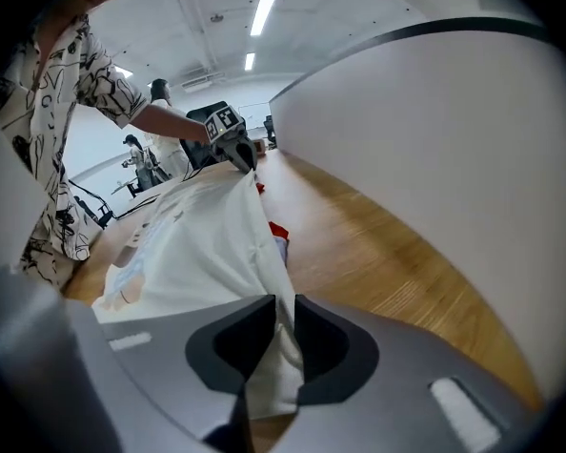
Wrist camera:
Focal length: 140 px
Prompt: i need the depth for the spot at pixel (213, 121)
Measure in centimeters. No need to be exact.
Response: It's 32 centimeters away.

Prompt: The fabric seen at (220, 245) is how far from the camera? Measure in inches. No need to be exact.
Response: Approximately 7 inches.

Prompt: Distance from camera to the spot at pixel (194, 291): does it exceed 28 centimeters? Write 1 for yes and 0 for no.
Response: 0

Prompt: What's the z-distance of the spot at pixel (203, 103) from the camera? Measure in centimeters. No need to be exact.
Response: Its depth is about 374 centimeters.

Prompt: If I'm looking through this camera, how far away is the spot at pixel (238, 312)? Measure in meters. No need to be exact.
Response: The spot at pixel (238, 312) sits about 0.08 meters away.

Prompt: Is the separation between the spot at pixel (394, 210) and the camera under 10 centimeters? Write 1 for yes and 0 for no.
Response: 0

